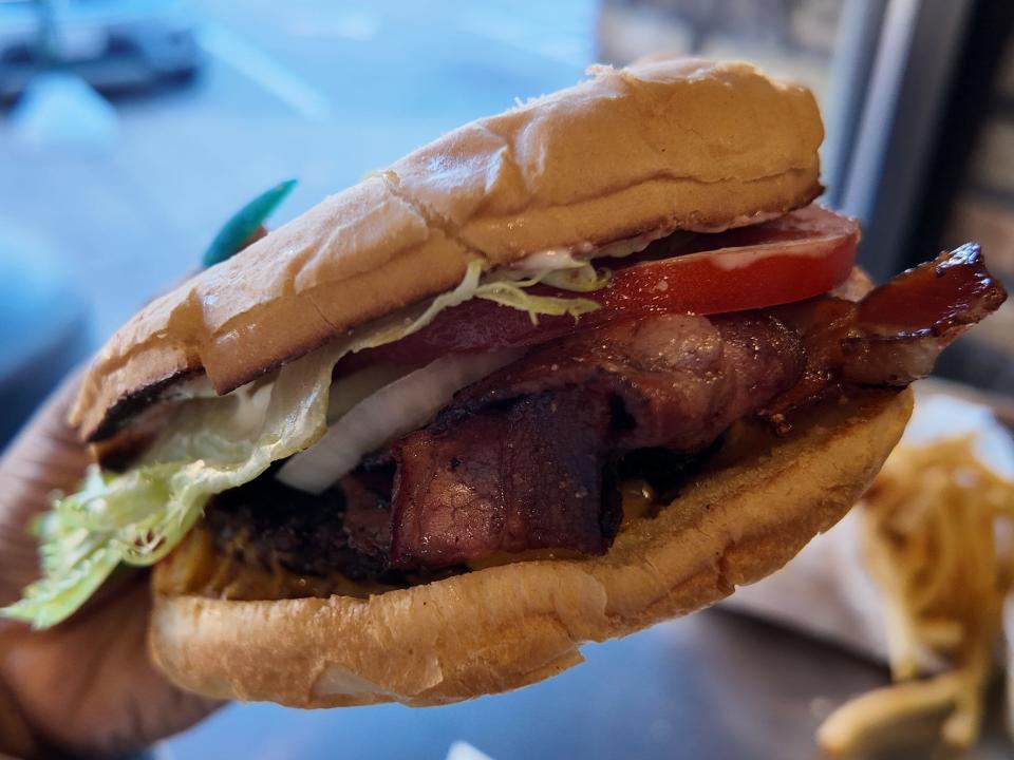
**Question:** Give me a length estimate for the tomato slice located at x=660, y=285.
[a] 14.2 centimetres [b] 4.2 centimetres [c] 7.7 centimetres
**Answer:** c

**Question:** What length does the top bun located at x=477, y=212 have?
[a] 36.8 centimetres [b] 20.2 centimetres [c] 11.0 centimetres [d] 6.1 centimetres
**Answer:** c

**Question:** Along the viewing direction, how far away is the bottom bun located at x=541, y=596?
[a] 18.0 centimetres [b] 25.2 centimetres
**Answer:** a

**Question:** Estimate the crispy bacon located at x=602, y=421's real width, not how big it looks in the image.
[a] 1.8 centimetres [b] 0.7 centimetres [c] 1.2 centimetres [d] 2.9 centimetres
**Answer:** d

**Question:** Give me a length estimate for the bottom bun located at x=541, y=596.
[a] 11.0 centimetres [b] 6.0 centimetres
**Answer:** a

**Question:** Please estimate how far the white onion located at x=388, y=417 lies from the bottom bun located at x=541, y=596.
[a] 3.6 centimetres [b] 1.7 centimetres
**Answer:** a

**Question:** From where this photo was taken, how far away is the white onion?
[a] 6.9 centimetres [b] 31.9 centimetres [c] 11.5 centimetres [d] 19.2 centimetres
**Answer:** d

